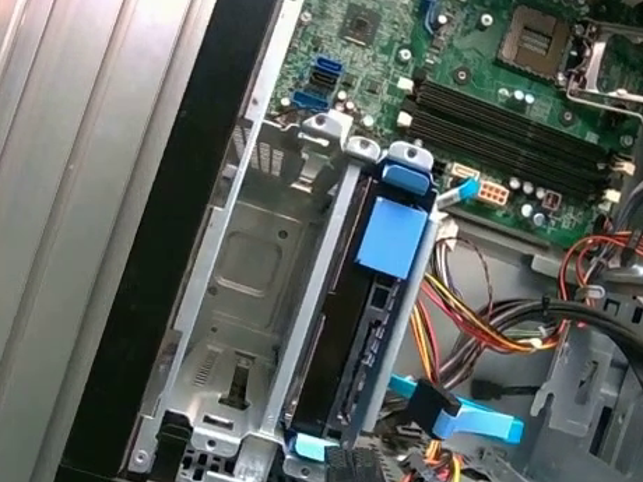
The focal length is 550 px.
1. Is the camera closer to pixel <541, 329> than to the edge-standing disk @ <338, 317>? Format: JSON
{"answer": false}
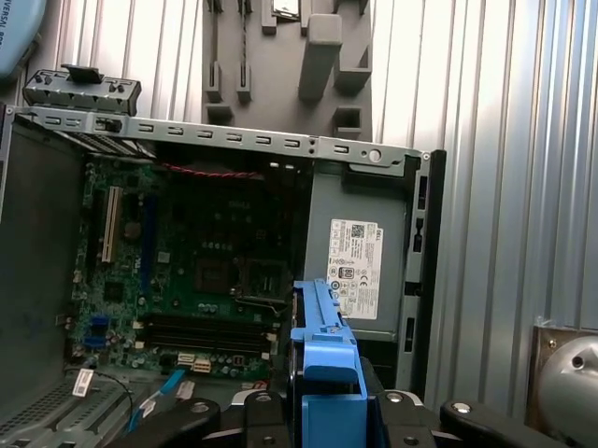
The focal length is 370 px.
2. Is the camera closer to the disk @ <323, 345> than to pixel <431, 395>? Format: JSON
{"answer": true}
